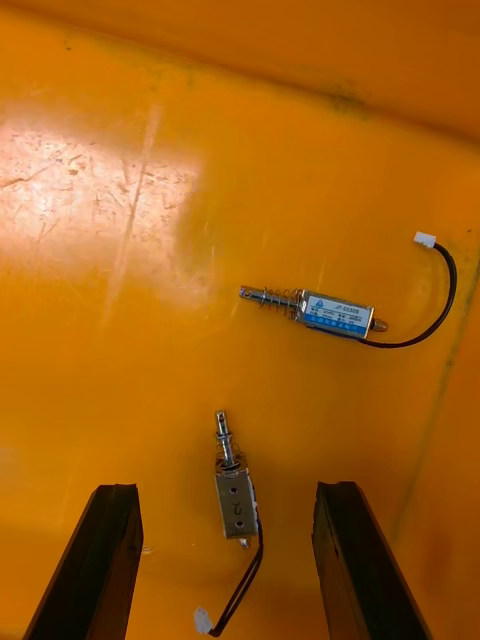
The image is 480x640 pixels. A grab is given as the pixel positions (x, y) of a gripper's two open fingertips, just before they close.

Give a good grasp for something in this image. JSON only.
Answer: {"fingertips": [[290, 345], [313, 265]]}

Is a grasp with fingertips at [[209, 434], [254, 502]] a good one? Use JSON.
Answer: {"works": false, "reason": "finger_hits_object"}

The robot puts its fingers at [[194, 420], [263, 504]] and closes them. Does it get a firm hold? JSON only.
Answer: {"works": false, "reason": "finger_hits_object"}

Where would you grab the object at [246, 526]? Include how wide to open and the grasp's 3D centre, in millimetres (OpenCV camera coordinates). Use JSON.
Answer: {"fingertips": [[190, 476], [273, 461]], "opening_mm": 37, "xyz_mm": [1, 70, 172]}

